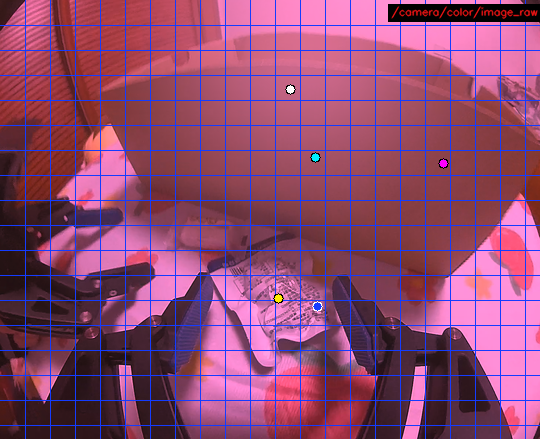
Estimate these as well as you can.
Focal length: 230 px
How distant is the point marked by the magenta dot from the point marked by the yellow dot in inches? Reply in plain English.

Straight line: 4.2 in.

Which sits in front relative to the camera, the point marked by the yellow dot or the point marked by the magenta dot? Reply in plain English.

That would be the point marked by the magenta dot.

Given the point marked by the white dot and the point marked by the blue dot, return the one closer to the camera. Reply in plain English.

Pretty sure it's the point marked by the white dot.

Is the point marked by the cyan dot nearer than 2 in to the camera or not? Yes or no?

No.

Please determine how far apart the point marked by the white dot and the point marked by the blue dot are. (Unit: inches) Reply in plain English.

About 4.3 in apart.

